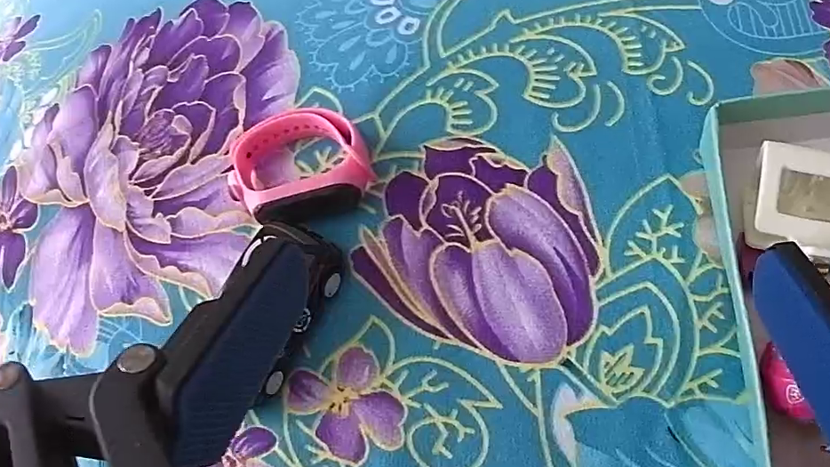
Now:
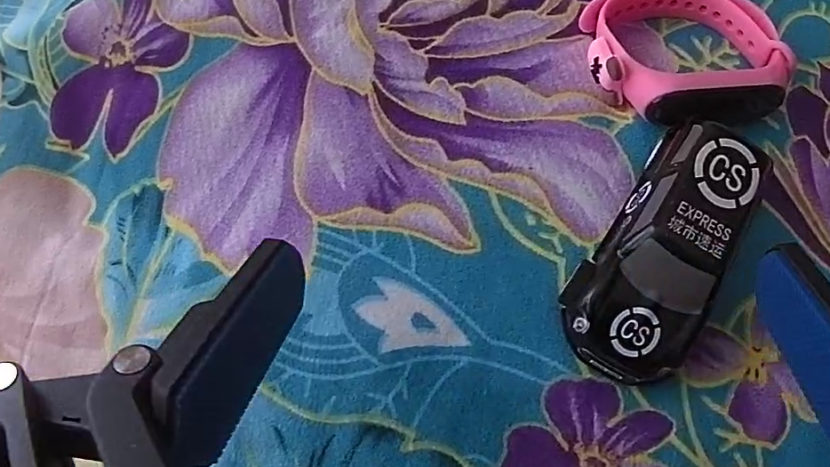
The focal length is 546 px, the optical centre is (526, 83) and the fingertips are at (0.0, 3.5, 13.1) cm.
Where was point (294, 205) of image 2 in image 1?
[89, 305]
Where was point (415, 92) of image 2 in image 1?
[146, 226]
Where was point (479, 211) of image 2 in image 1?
[173, 298]
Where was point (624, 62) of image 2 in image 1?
[238, 188]
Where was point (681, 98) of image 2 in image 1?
[270, 209]
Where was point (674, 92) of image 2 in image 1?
[262, 204]
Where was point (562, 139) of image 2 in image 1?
[220, 245]
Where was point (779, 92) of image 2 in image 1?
[356, 185]
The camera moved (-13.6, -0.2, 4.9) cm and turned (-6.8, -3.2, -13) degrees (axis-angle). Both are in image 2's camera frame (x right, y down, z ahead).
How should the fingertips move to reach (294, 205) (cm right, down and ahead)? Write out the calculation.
Same point in image 1: (89, 305)
Lens distortion: too large to triangulate
Estimated depth ~ 14.1 cm
Right of the camera ~ -6.5 cm
Down from the camera ~ 3.4 cm
From the fingertips = (right, down, depth) - fingertips = (-6.5, 3.4, 14.1) - (0.0, 3.5, 13.1) = (-6.5, -0.1, 1.0) cm
Between the fingers? no
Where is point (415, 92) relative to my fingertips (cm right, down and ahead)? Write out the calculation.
Same point in image 1: (146, 226)
Lens distortion: too large to triangulate
Estimated depth ~ 16.3 cm
Right of the camera = (x - centre x) * depth / focal length = (415 - 526) * 16.3 / 546 = -3.3 cm
Down from the camera = (y - centre y) * depth / focal length = (92 - 83) * 16.3 / 546 = 0.3 cm
From the fingertips = (right, down, depth) - fingertips = (-3.3, 0.3, 16.3) - (0.0, 3.5, 13.1) = (-3.3, -3.2, 3.2) cm
Between the fingers? no
